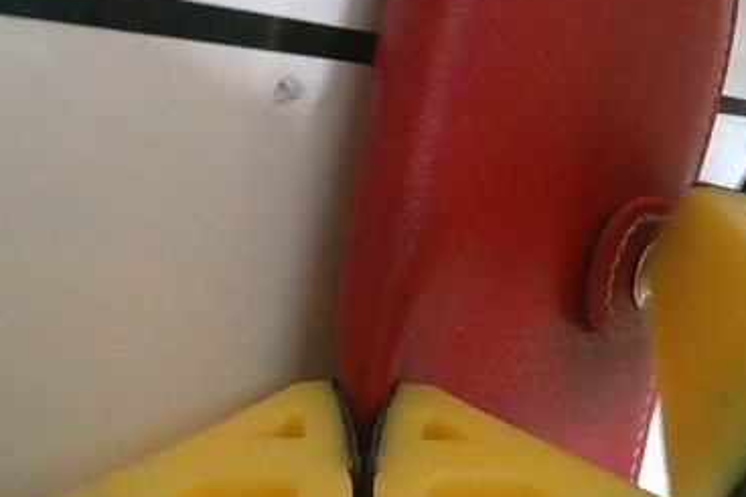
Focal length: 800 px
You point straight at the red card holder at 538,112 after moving 2.2 centimetres right and 3.1 centimetres up.
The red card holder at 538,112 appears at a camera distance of 10.0 centimetres.
